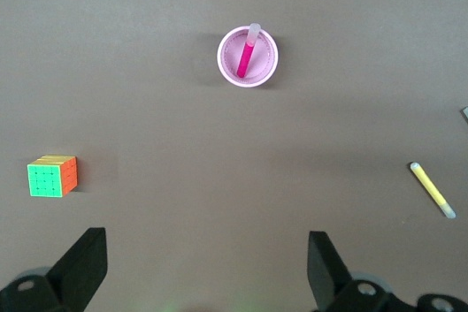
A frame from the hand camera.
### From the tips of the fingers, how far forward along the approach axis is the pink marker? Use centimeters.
34.4cm.

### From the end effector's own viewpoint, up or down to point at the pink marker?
Move up in the image.

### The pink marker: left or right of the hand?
Right for the pink marker.

